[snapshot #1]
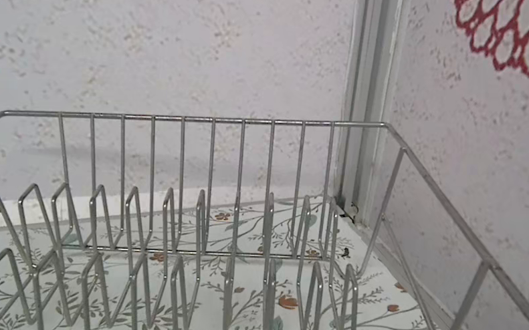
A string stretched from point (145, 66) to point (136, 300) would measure 23 cm.
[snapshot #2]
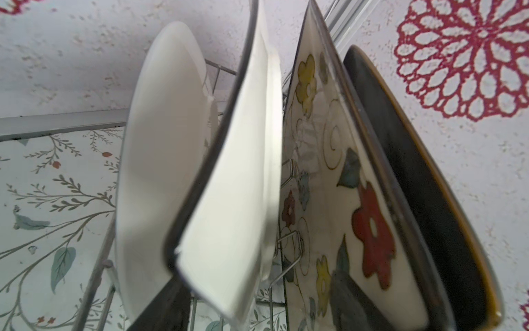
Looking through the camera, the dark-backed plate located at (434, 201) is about 12 cm away.
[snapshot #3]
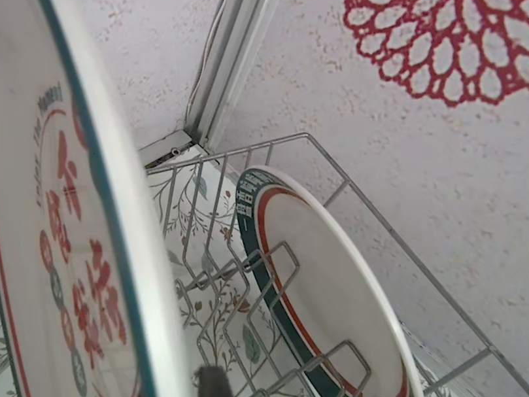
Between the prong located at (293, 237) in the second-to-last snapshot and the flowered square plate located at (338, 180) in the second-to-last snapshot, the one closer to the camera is the flowered square plate.
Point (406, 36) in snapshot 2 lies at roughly 35 cm from the camera.
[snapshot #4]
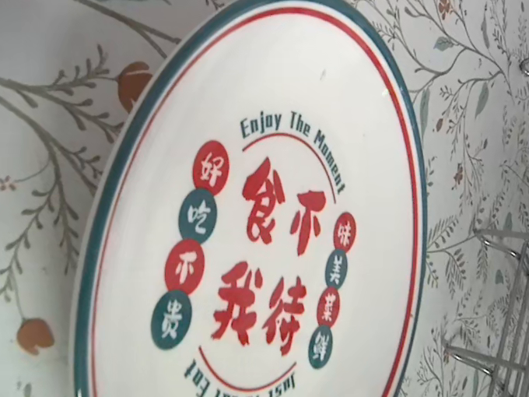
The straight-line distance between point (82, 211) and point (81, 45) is 5 cm.
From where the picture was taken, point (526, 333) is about 52 cm away.
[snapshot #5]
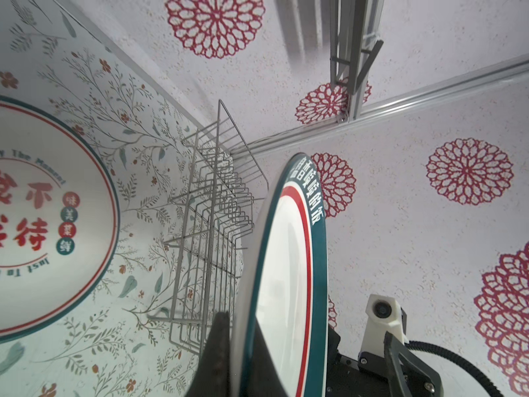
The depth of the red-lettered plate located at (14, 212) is 18 cm.
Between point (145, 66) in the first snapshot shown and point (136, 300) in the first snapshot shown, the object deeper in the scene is point (145, 66) in the first snapshot shown.
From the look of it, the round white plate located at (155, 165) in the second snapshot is 10 cm from the camera.
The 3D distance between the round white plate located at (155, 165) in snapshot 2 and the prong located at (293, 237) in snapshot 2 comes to 17 cm.
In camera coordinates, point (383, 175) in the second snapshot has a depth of 8 cm.
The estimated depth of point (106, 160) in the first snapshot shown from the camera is 50 cm.
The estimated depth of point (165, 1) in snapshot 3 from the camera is 40 cm.
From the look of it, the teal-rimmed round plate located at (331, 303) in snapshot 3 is 33 cm from the camera.
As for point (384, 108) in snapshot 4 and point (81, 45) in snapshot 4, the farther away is point (384, 108) in snapshot 4.
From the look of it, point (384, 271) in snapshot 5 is 68 cm from the camera.
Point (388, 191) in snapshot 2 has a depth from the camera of 8 cm.
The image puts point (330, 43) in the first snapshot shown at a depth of 53 cm.
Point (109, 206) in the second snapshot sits 24 cm from the camera.
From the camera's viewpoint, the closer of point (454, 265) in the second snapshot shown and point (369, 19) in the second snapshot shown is point (454, 265) in the second snapshot shown.
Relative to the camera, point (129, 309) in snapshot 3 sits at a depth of 6 cm.
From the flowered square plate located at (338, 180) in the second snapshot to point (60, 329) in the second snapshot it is 23 cm.
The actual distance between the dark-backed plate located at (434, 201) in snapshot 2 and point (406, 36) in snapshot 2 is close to 34 cm.
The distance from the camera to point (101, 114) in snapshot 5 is 30 cm.
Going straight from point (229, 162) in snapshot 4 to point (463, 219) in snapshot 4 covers 25 cm.
